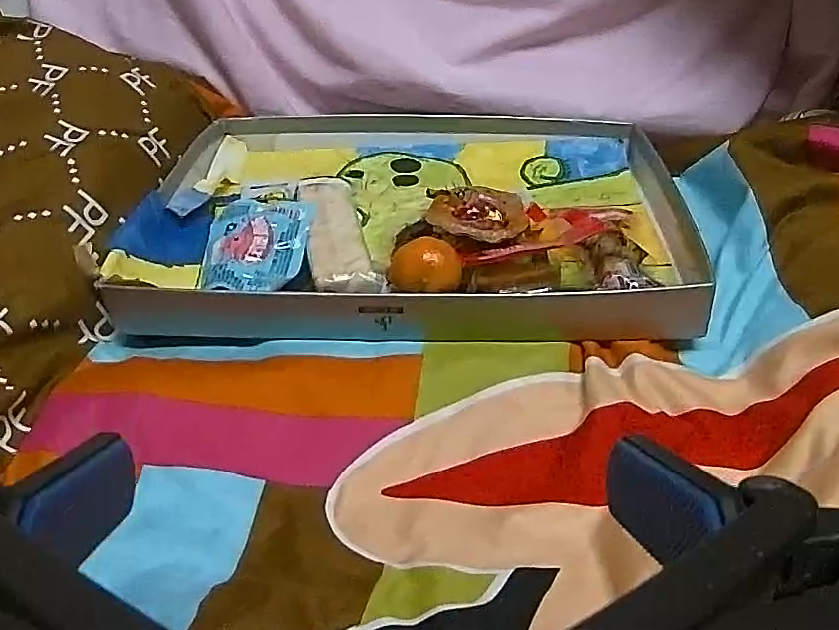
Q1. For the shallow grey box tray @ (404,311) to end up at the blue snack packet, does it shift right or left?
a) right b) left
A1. b

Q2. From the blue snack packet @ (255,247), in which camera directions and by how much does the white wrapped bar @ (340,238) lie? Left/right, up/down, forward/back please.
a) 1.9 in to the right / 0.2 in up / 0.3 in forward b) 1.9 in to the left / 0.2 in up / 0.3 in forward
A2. a

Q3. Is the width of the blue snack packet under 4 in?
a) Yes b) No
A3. a

